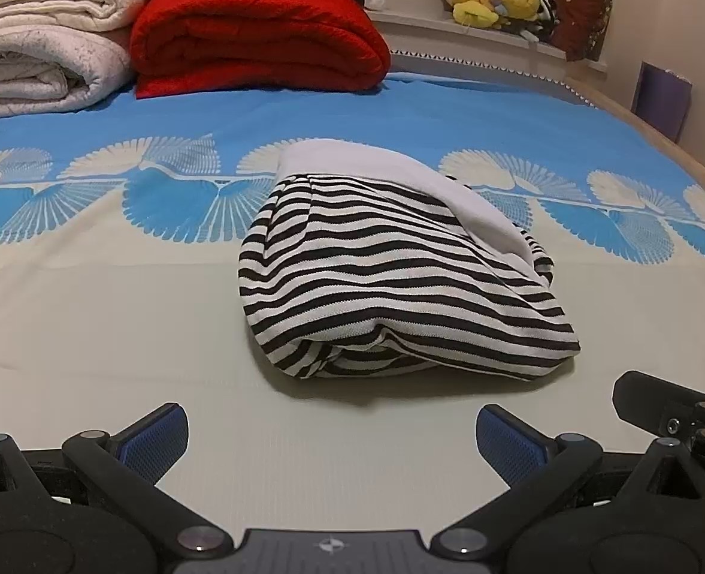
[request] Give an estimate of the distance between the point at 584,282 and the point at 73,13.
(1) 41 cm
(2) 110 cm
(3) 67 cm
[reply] (2) 110 cm
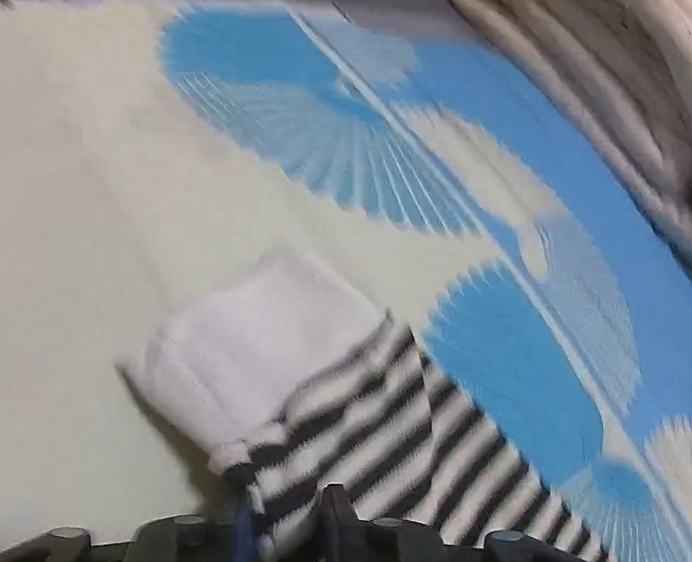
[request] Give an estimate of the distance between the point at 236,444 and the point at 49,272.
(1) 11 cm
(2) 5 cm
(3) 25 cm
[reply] (1) 11 cm
